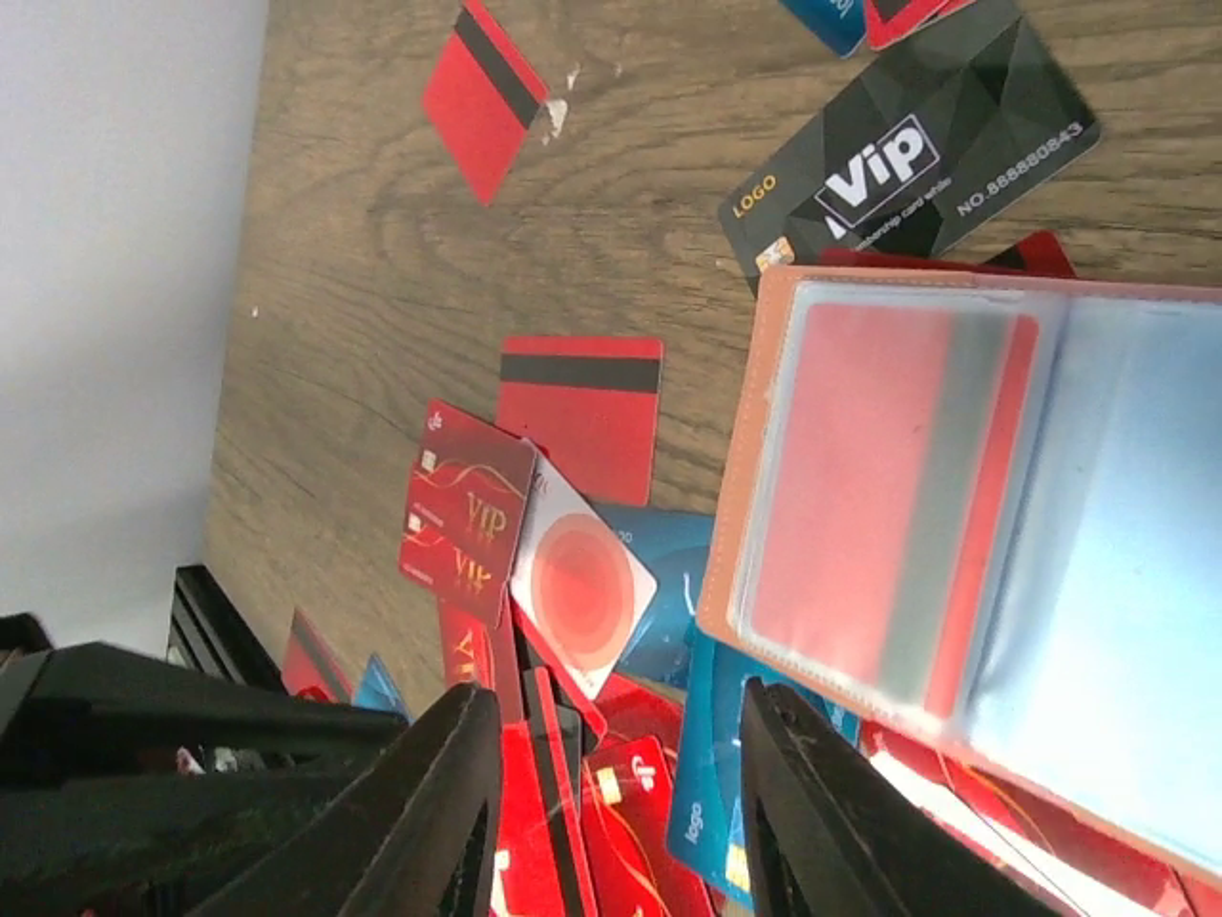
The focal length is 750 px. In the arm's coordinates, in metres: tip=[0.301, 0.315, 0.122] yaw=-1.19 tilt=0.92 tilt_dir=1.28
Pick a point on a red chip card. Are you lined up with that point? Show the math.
Red chip card: pixel (472, 469)
Spot straight below the gripper: (933, 644)
Error right in the picture ≈ -0.191 m
Error up in the picture ≈ 0.046 m
Picture right, in the arm's axes = (cos(yaw), sin(yaw)) = (cos(-1.19), sin(-1.19)) = (0.372, -0.928)
Picture up, in the arm's axes = (-sin(yaw), cos(yaw)) = (0.928, 0.372)
Move = error right · picture right + error up · picture up = -0.191 · (0.372, -0.928) + 0.046 · (0.928, 0.372) = (-0.028, 0.194) m
Goal = tip + move = (0.301, 0.315) + (-0.028, 0.194) = (0.273, 0.509) m
Length of the move = √((-0.028)² + 0.194²) = 0.196 m
Lined up (within 0.02 m)? 0.196 ≥ 0.02, so no
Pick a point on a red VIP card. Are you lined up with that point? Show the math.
Red VIP card: pixel (579, 396)
Spot straight below the gripper: (933, 644)
Error right in the picture ≈ -0.127 m
Error up in the picture ≈ 0.069 m
Picture right, in the arm's axes = (cos(yaw), sin(yaw)) = (cos(-1.19), sin(-1.19)) = (0.372, -0.928)
Picture up, in the arm's axes = (-sin(yaw), cos(yaw)) = (0.928, 0.372)
Move = error right · picture right + error up · picture up = -0.127 · (0.372, -0.928) + 0.069 · (0.928, 0.372) = (0.017, 0.144) m
Goal = tip + move = (0.301, 0.315) + (0.017, 0.144) = (0.318, 0.459) m
Length of the move = √(0.017² + 0.144²) = 0.145 m
Lined up (within 0.02 m)? 0.145 ≥ 0.02, so no
